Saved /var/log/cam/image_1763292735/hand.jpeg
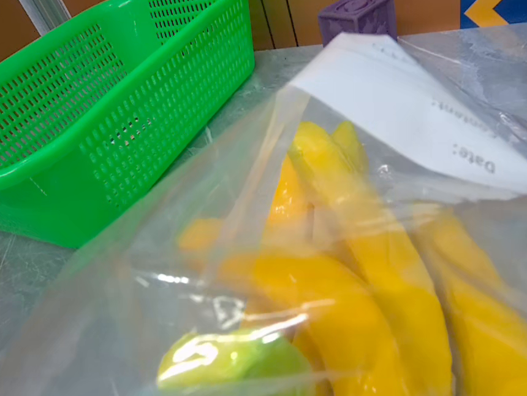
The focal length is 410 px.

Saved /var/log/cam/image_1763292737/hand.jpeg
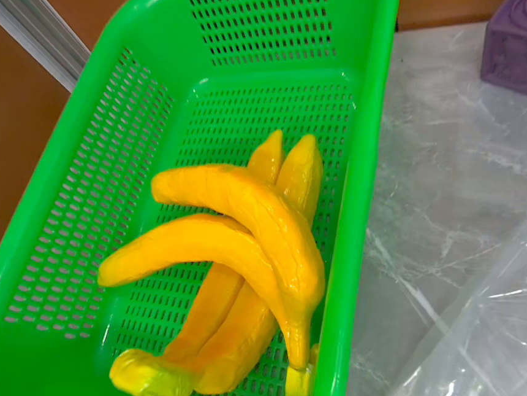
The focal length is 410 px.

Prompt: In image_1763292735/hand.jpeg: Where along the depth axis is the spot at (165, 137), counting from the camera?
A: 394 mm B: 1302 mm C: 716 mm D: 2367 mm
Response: A

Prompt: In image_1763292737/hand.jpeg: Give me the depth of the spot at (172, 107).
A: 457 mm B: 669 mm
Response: A

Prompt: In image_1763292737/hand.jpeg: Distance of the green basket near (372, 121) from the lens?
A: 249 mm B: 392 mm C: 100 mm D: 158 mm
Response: A

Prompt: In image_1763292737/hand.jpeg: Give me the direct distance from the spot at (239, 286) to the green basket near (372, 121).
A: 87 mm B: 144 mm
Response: B

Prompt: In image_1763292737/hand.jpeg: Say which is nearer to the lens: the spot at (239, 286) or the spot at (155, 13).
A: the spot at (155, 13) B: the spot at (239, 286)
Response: B

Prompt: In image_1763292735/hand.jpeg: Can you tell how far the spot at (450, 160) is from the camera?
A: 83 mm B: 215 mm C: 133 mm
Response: C

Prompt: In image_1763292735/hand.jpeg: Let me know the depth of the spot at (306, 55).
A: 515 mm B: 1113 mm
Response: A

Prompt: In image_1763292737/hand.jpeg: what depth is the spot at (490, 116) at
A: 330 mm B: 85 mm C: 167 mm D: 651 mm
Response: A

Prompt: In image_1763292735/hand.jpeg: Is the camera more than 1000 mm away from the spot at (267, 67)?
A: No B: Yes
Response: A

